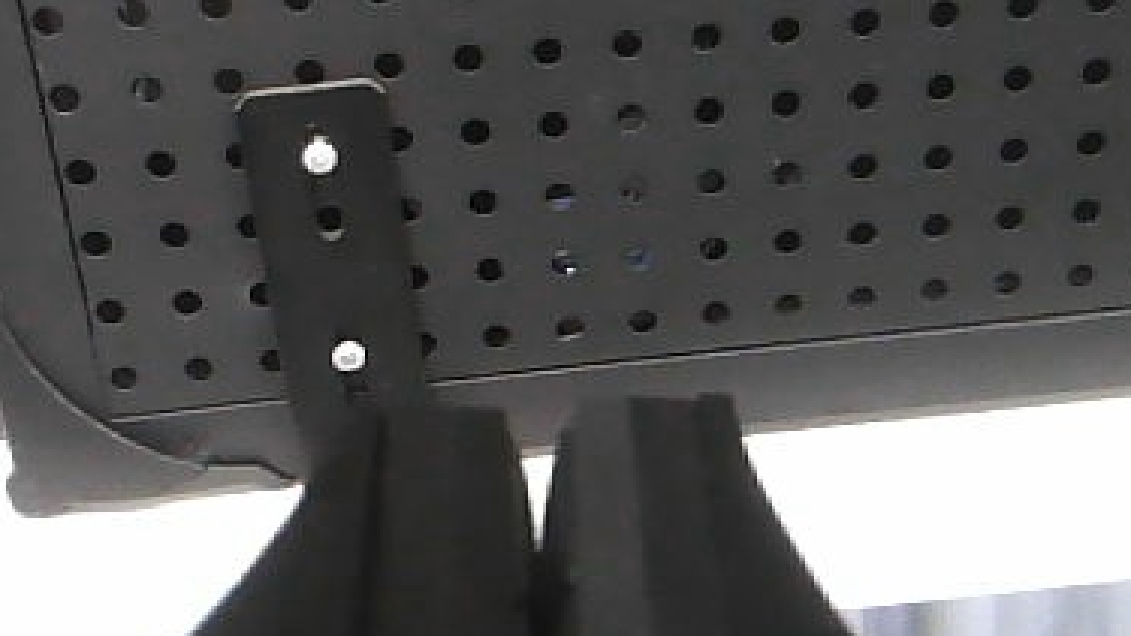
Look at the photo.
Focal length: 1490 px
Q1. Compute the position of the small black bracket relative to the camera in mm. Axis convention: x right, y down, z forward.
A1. (-42, 27, 307)

